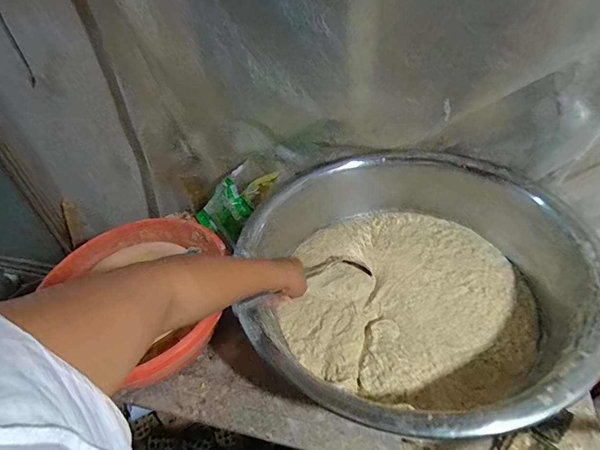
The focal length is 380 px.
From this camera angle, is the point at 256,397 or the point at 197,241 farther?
the point at 197,241

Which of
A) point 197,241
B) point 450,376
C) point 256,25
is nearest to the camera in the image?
point 450,376

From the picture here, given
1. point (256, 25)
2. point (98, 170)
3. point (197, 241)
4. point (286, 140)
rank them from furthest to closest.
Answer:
point (98, 170), point (286, 140), point (197, 241), point (256, 25)

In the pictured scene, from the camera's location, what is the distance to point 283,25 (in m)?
0.711

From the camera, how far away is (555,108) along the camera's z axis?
2.260ft

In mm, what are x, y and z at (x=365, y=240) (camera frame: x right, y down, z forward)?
(147, 36, 875)

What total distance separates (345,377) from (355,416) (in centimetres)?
16.4

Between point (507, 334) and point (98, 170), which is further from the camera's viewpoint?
point (98, 170)

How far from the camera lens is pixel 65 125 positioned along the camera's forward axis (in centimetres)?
107.2

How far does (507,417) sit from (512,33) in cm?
58.0

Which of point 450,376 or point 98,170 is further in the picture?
point 98,170

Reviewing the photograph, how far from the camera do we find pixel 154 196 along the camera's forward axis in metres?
1.168

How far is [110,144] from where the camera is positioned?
1135 millimetres

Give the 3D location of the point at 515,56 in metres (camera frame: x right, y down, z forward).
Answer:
(0.367, -0.287, 0.664)

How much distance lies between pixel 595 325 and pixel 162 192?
1.039 m

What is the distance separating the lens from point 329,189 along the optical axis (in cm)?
90.1

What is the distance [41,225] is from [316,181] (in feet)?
3.692

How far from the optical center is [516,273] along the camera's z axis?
767 millimetres

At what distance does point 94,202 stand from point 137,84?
0.533 m

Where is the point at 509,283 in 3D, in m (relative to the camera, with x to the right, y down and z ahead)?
(0.400, 0.112, 0.745)

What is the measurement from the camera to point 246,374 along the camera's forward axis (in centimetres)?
71.2

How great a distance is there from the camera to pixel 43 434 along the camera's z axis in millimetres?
170

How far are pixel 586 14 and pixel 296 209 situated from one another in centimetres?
61.2
